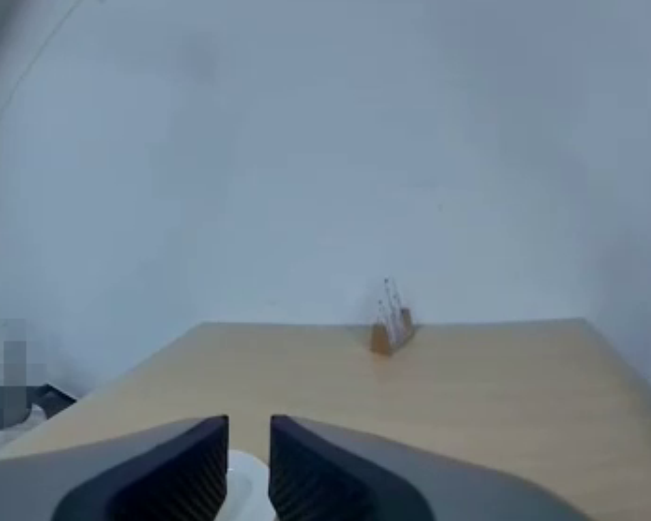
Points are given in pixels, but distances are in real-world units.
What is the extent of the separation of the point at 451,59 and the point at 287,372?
661 mm

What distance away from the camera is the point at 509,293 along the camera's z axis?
1.766 feet

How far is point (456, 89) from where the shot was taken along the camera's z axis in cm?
49.8

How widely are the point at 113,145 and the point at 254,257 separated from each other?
25.60 inches

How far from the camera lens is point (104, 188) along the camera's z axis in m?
0.793

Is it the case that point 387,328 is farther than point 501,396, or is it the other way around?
point 387,328

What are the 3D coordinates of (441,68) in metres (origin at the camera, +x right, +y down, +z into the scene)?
(0.236, -0.364, 0.496)

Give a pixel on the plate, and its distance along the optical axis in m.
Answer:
(233, 510), 0.219 m

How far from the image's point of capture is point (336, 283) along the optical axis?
0.635 metres

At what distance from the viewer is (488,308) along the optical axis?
1.813 feet

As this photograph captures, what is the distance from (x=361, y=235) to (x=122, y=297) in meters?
0.862

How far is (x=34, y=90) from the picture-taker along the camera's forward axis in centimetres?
83.5

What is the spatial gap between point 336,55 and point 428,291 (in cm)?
52.0

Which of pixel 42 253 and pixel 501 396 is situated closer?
pixel 501 396

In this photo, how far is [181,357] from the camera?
563 mm

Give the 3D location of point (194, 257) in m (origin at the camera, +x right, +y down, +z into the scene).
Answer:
(-0.363, -0.012, 0.732)

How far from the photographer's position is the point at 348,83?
1.795 feet

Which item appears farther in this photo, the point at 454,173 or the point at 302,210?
the point at 302,210
